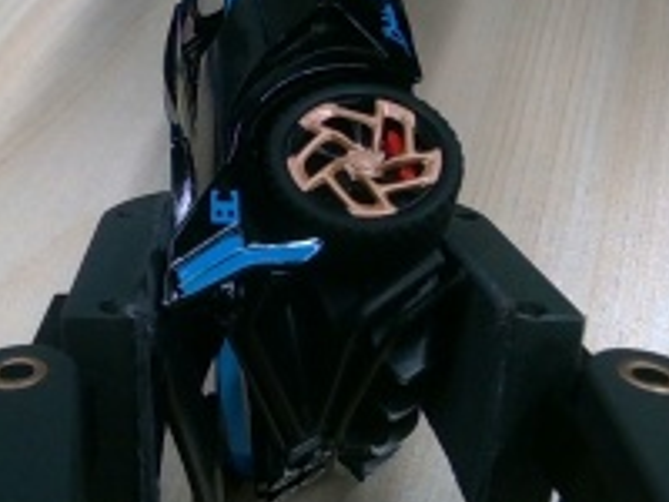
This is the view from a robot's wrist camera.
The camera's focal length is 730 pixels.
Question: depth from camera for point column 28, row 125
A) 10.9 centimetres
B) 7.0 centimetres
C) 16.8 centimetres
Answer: C

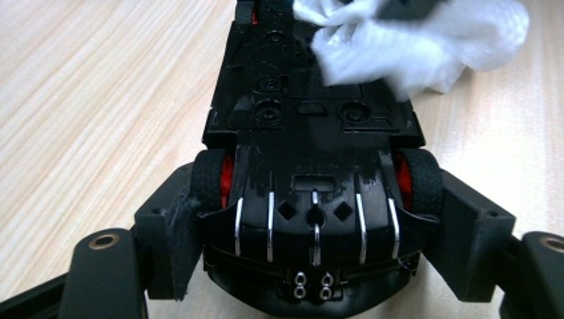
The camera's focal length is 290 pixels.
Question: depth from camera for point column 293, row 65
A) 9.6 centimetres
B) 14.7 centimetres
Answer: A

